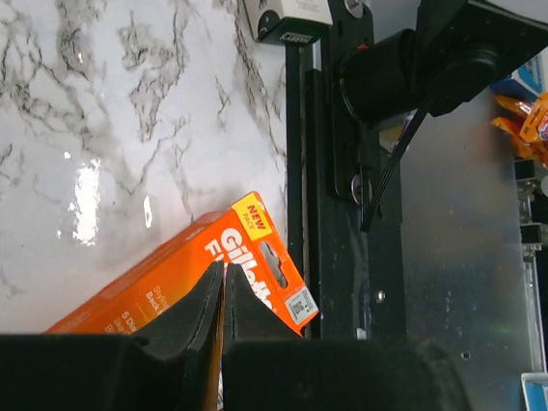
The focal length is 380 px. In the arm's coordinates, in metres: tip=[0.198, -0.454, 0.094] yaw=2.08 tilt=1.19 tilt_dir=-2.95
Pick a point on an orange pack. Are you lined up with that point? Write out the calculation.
Orange pack: pixel (240, 235)
Spot straight below the gripper: (168, 277)
Gap right in the image ~ 0.044 m
Gap up in the image ~ 0.026 m
Image right, in the arm's axes = (cos(yaw), sin(yaw)) = (cos(2.08), sin(2.08)) = (-0.487, 0.873)
Image up, in the arm's axes = (-sin(yaw), cos(yaw)) = (-0.873, -0.487)
Move = gap right * image right + gap up * image up = 0.044 * (-0.487, 0.873) + 0.026 * (-0.873, -0.487) = (-0.044, 0.026) m
Target = tip + move = (0.198, -0.454) + (-0.044, 0.026) = (0.154, -0.428) m
Distance to move = sqrt((-0.044)**2 + 0.026**2) = 0.051 m
Lined up (within 0.02 m)? 0.051 >= 0.02, so no
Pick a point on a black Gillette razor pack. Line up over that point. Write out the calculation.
Black Gillette razor pack: pixel (285, 15)
Spot straight below the gripper: (168, 277)
Gap right in the image ~ 0.069 m
Gap up in the image ~ 0.175 m
Image right, in the arm's axes = (cos(yaw), sin(yaw)) = (cos(2.08), sin(2.08)) = (-0.487, 0.873)
Image up, in the arm's axes = (-sin(yaw), cos(yaw)) = (-0.873, -0.487)
Move = gap right * image right + gap up * image up = 0.069 * (-0.487, 0.873) + 0.175 * (-0.873, -0.487) = (-0.186, -0.025) m
Target = tip + move = (0.198, -0.454) + (-0.186, -0.025) = (0.012, -0.479) m
Distance to move = sqrt((-0.186)**2 + (-0.025)**2) = 0.188 m
Lined up to begin with (within 0.02 m)? 0.188 >= 0.02, so no
